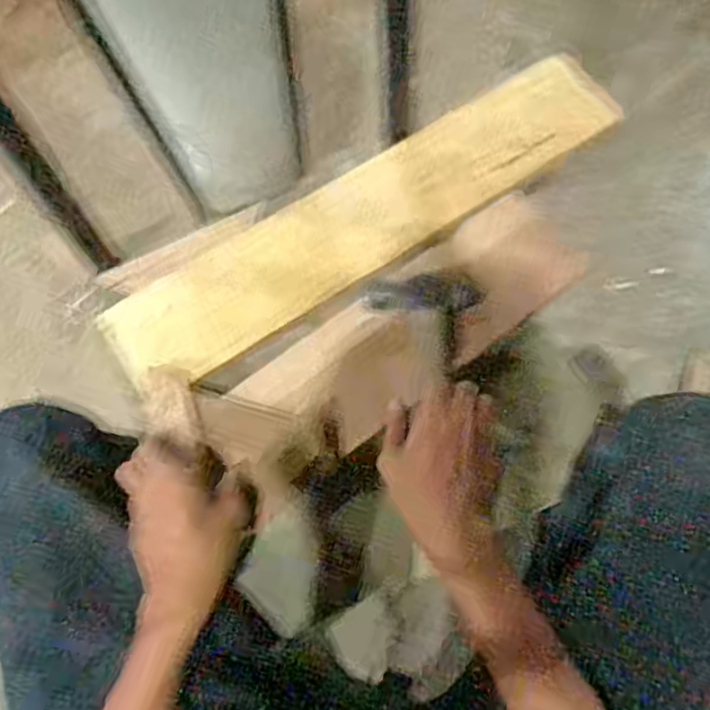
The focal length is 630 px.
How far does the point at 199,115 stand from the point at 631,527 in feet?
1.652

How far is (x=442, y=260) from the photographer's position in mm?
593

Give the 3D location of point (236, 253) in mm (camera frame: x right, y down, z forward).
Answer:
(-117, -100, 628)

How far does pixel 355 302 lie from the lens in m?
0.583

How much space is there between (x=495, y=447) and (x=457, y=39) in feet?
3.453

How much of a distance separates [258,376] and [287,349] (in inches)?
1.40

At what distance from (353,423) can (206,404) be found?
128 millimetres

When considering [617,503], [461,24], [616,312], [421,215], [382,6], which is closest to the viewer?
[617,503]

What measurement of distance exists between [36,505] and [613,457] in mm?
460

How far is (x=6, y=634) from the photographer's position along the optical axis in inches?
18.17

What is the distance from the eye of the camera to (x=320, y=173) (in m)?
0.649

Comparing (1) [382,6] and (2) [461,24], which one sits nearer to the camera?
(1) [382,6]

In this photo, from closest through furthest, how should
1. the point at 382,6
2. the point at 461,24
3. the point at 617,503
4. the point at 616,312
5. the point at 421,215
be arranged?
the point at 617,503 < the point at 382,6 < the point at 421,215 < the point at 616,312 < the point at 461,24

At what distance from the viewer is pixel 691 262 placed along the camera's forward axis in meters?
1.113

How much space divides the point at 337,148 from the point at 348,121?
0.093 feet

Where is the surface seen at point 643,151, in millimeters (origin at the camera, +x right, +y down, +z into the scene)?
(542, -382, 1190)

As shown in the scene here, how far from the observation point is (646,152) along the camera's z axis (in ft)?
3.894

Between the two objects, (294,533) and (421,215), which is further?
(421,215)

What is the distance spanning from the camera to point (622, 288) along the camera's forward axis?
42.19 inches

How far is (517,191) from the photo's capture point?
2.051 feet

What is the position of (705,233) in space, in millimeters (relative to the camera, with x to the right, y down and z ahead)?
(619, -215, 1118)

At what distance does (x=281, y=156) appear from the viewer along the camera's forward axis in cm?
62.8
